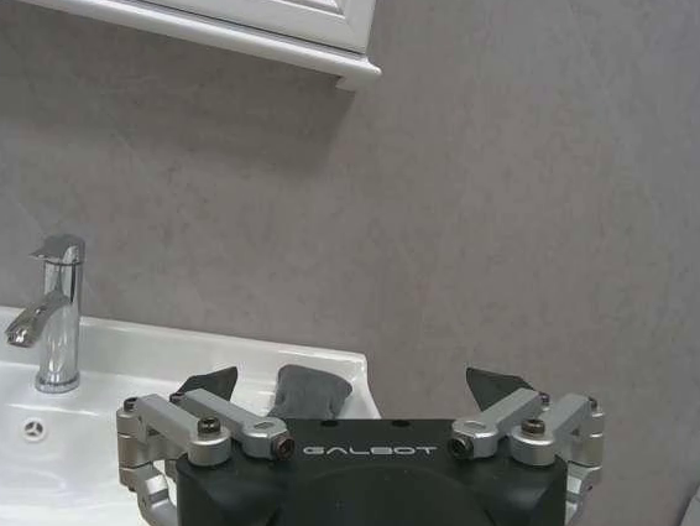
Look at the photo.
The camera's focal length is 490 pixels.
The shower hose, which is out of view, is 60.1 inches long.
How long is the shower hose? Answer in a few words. 60.1 inches
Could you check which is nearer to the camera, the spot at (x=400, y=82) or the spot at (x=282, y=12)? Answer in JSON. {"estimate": "spot at (x=282, y=12)"}
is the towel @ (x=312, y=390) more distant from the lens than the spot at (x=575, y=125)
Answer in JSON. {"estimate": false}
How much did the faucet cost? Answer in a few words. Can't tell from the photo.
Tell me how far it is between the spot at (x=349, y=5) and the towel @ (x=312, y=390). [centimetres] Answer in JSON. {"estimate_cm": 45.3}
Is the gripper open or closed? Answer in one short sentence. The gripper is open.
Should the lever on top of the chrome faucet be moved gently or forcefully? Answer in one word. Gently
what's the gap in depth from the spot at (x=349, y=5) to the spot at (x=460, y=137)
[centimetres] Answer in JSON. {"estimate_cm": 17.2}
